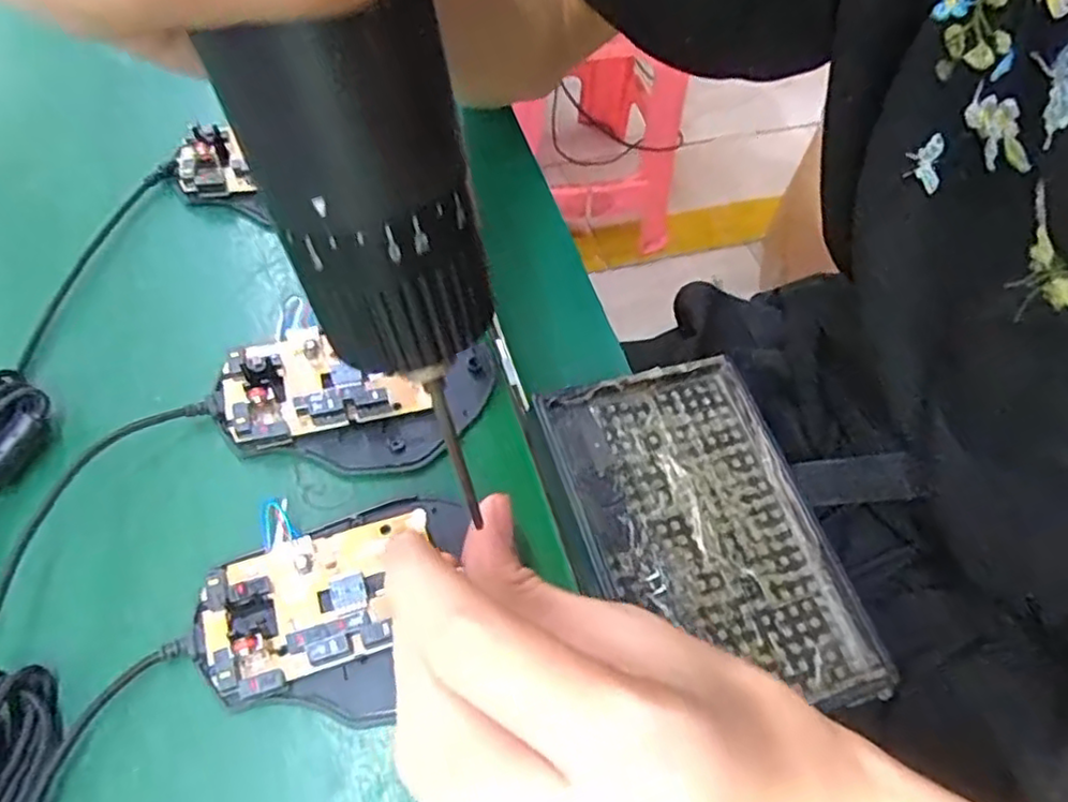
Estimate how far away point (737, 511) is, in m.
0.259
